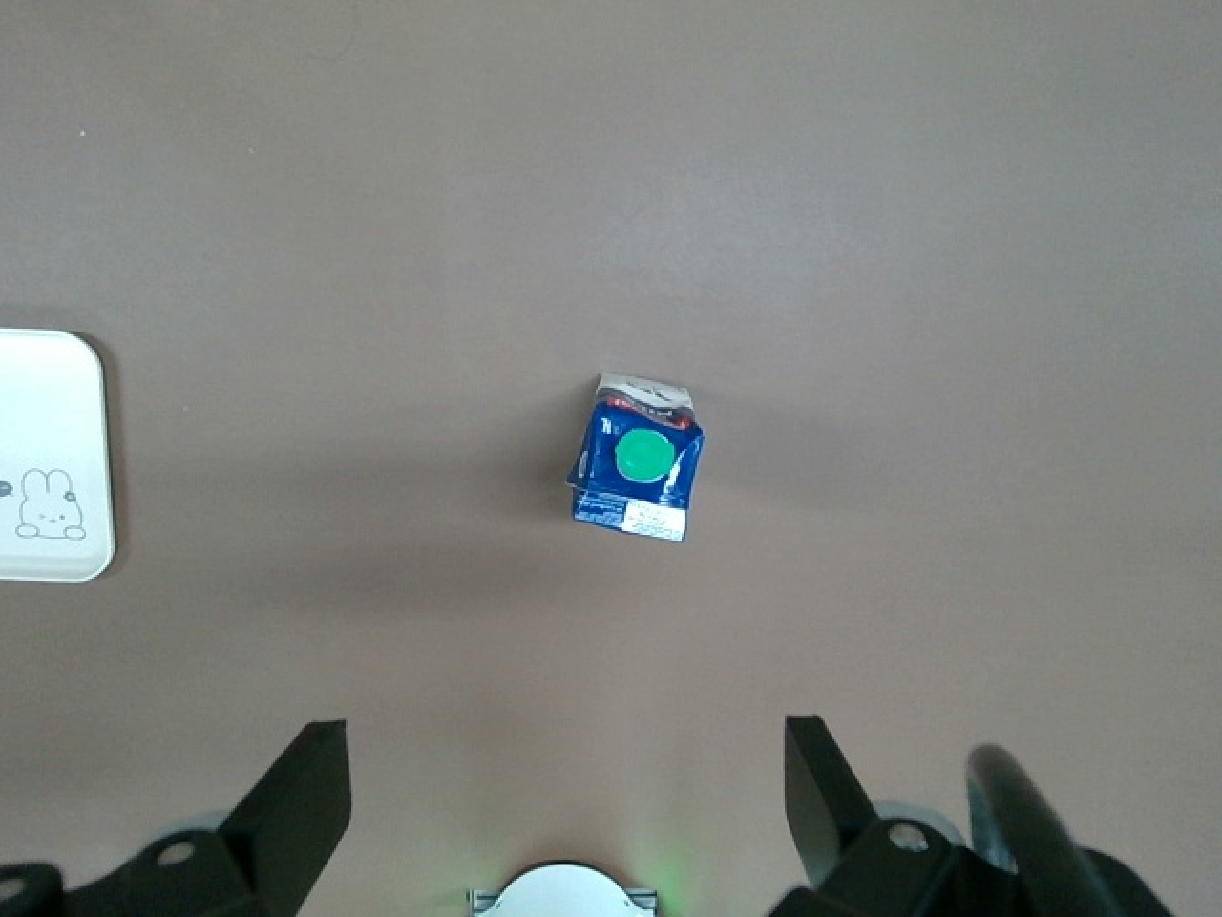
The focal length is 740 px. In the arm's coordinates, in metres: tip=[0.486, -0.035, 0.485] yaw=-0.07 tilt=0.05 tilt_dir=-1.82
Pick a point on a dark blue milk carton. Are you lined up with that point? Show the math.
Dark blue milk carton: pixel (634, 472)
Spot straight below the gripper: (597, 481)
Offset right in the picture ≈ 0.023 m
Offset up in the picture ≈ 0.006 m
Picture right, in the arm's axes = (cos(yaw), sin(yaw)) = (cos(-0.07), sin(-0.07)) = (0.998, -0.070)
Picture up, in the arm's axes = (-sin(yaw), cos(yaw)) = (0.070, 0.998)
Move = offset right · picture right + offset up · picture up = 0.023 · (0.998, -0.070) + 0.006 · (0.070, 0.998) = (0.023, 0.004) m
Target = tip + move = (0.486, -0.035) + (0.023, 0.004) = (0.509, -0.031) m
Distance to move = √(0.023² + 0.004²) = 0.023 m
Lined up (within 0.02 m)? 0.023 ≥ 0.02, so no
